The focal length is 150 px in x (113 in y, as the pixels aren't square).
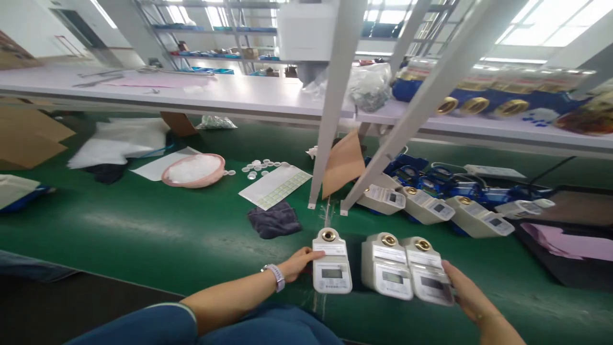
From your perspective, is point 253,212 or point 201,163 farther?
point 201,163

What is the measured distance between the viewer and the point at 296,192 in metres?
0.67

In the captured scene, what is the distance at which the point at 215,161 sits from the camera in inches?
26.71

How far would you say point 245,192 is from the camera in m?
0.66

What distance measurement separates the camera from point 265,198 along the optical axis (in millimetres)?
629

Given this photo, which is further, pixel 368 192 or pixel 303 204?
pixel 303 204

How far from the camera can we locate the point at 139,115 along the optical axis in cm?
79.6

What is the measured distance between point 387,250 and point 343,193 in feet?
0.99

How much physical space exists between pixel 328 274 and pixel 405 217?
42.2cm

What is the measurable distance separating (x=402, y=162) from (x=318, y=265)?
0.72 m

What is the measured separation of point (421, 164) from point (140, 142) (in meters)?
1.43

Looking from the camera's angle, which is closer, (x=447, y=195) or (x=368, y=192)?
(x=368, y=192)

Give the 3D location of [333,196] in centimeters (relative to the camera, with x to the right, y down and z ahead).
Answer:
(12.7, 12.8, 64.6)

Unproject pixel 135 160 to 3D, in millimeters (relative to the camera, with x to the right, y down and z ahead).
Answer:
(-932, -105, 822)

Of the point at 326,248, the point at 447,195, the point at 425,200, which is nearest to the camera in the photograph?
the point at 326,248

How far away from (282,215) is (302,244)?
0.14 meters

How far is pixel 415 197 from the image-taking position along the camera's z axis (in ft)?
1.76

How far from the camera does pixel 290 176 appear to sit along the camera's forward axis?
2.381 feet

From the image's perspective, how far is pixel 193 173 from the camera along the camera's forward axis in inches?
24.63

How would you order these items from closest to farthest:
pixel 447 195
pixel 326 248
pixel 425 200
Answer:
pixel 326 248
pixel 425 200
pixel 447 195

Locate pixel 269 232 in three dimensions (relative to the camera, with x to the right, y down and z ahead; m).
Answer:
(-0.119, 0.262, 0.514)

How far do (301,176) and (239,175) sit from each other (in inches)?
13.30

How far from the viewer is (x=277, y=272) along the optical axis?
334 millimetres
